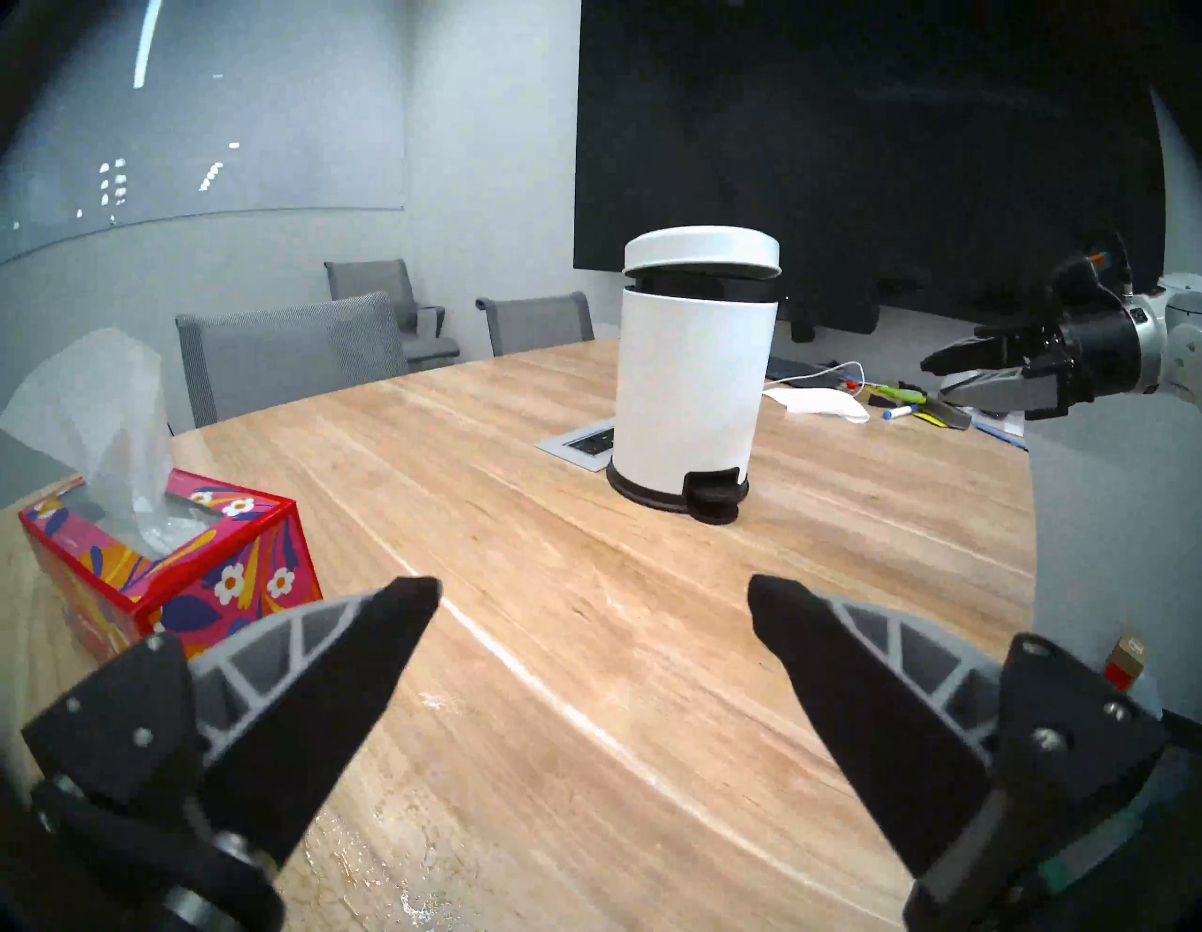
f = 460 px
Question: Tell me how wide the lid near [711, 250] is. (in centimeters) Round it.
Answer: 4 cm

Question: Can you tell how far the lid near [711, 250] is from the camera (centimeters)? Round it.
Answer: 41 cm

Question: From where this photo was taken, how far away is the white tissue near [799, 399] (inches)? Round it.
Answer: 36 in

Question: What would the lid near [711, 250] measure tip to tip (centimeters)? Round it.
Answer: 15 cm

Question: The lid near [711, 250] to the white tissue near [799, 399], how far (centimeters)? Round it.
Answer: 60 cm

